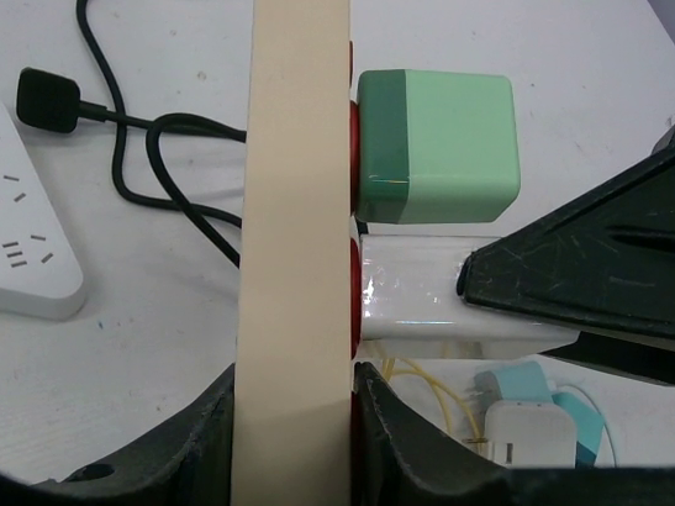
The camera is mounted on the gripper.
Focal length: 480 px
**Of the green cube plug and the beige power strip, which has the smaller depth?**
The beige power strip.

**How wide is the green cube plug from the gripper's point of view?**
Approx. 4.4 cm.

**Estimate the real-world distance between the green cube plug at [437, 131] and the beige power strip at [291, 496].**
Approx. 10.1 cm.

